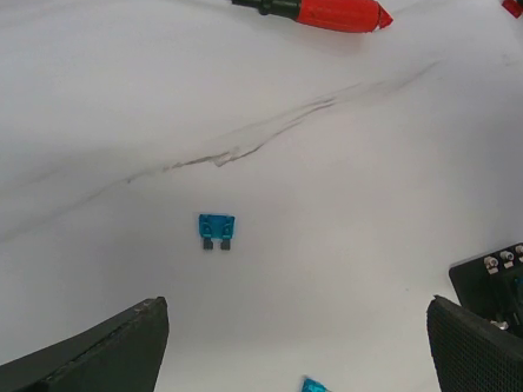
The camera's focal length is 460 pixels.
(1) So how far away from us is the red-handled screwdriver at column 274, row 3 in this picture? Report lengths in cm.
Solution: 28.9
(2) Please report the left/right offset of the red-handled screwdriver at column 274, row 3 from the gripper. Report lengths in cm. Use signs: + is right.
Solution: -0.7
